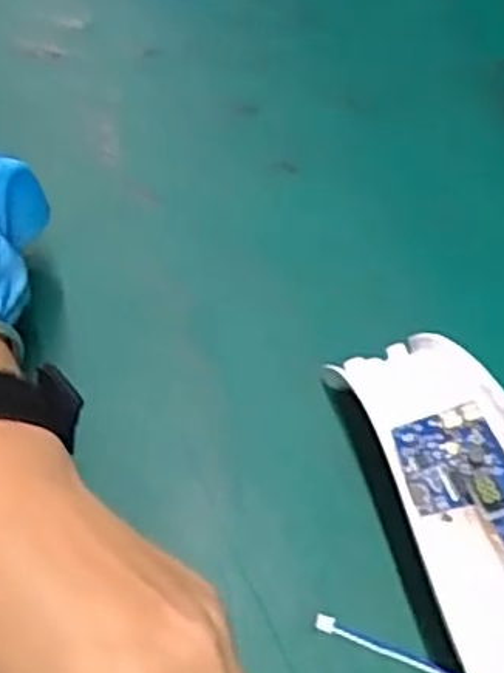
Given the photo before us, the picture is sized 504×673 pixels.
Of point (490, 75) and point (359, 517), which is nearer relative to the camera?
point (359, 517)

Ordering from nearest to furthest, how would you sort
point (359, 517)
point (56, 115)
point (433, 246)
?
point (359, 517)
point (433, 246)
point (56, 115)

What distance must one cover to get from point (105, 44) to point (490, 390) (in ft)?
0.93

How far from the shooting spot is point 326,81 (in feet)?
1.52

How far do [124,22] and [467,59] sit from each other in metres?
0.18

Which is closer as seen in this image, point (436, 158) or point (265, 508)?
point (265, 508)

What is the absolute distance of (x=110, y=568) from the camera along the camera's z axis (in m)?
0.24

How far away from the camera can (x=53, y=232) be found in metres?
0.42

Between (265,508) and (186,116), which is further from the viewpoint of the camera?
(186,116)

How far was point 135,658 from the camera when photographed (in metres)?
0.22

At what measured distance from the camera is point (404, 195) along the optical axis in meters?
0.42

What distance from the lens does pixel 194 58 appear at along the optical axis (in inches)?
18.55

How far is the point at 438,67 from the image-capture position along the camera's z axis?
461 mm

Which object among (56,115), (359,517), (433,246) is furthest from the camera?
(56,115)

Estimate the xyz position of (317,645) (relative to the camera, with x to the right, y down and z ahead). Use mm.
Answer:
(21, 102, 309)

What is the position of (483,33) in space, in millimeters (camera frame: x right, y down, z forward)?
(121, -159, 477)

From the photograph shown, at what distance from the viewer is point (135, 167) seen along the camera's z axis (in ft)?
1.44

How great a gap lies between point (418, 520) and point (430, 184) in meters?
0.18

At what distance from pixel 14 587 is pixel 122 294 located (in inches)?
7.48

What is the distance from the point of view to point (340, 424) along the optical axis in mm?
360

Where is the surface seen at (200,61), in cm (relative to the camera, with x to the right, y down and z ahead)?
(-2.7, -14.4, 47.1)

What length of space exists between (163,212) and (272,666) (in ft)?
0.69

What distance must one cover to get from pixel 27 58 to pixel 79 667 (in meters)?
0.34
